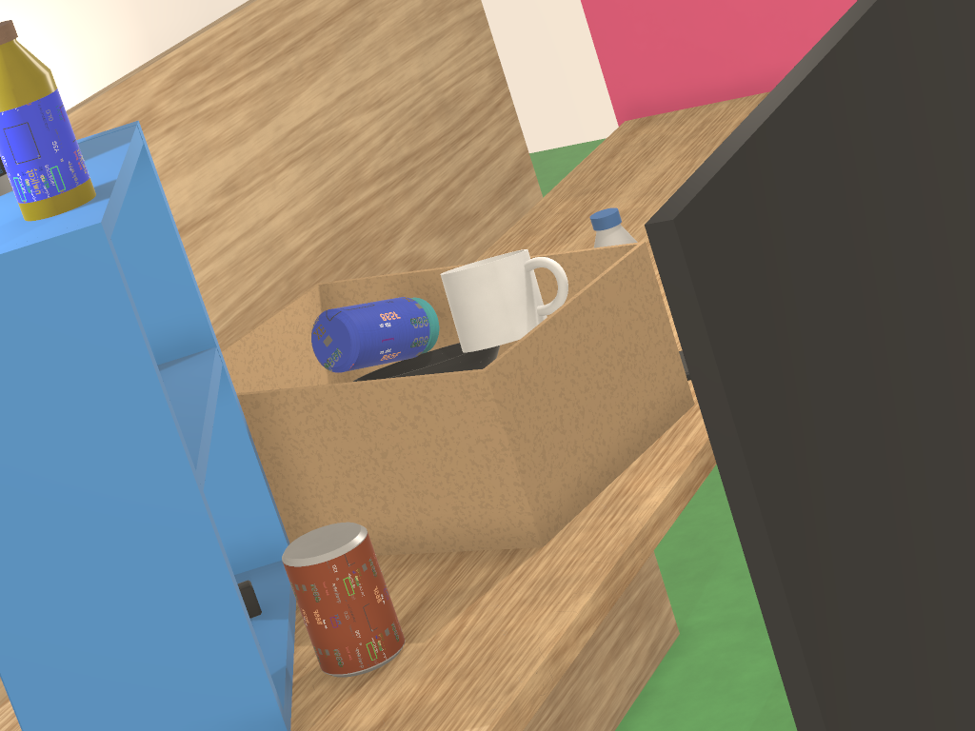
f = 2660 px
Along the viewing direction, how far away is the mug located at (500, 298)?
2.47 meters

What's the range from the camera to the can located at (344, 600)?
2.16 meters

I'd like the distance from the camera to the jar located at (374, 333).
2.56 meters

When you look at this photo, can you tell me which of the two, pixel (864, 251) or pixel (389, 171), is positioned farther away from the camera that took it?
Pixel (389, 171)

For this image, determine the depth of pixel (429, 350).
2.69 meters

I'd like the distance from the camera to pixel (248, 212).
3.18 meters

how far away is pixel (47, 721) from the camera in this shot
2.09 meters

I'd like the distance from the camera to pixel (28, 701).
2.09 meters

